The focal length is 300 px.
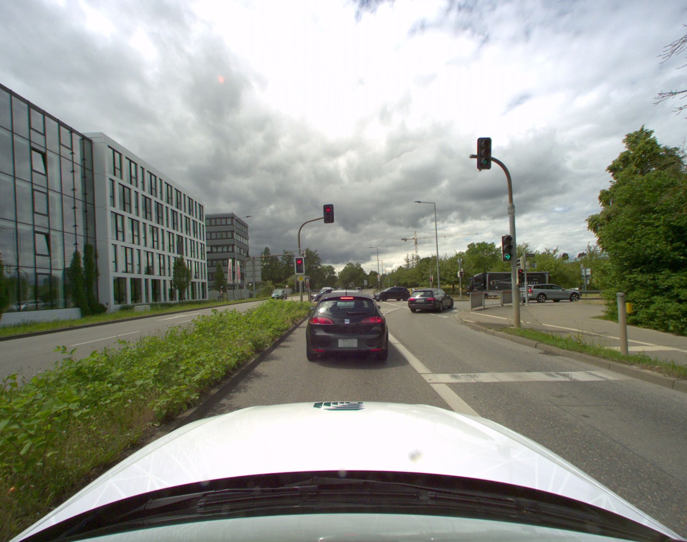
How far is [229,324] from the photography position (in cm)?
872

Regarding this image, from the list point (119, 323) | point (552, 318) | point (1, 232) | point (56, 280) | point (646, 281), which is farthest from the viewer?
point (56, 280)

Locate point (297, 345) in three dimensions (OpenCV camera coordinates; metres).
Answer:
(-1.28, 2.01, 8.11)

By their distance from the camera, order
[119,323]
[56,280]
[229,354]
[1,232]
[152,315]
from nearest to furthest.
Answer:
[229,354]
[119,323]
[152,315]
[1,232]
[56,280]

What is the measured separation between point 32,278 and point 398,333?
116ft

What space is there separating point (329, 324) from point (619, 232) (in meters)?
12.3

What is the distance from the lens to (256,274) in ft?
143

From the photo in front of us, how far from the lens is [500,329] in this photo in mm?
9421

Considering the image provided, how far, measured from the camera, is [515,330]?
8.67 m

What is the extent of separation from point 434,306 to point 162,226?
1579 inches

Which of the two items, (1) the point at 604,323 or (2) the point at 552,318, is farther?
(2) the point at 552,318

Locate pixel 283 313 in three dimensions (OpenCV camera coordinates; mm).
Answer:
(-2462, 1712, 12090)

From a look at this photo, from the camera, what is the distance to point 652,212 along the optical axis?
11.5 m

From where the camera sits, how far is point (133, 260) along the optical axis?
115 ft

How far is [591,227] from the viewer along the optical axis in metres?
22.1

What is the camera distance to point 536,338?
768cm

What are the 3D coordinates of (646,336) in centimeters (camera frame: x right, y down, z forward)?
(876, 189, 901)

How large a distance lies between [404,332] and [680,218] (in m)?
8.73

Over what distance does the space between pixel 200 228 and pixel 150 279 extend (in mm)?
18449

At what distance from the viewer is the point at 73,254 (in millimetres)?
28483

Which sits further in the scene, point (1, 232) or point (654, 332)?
point (1, 232)

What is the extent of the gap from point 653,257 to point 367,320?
10.9 meters

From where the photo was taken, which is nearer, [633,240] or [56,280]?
[633,240]
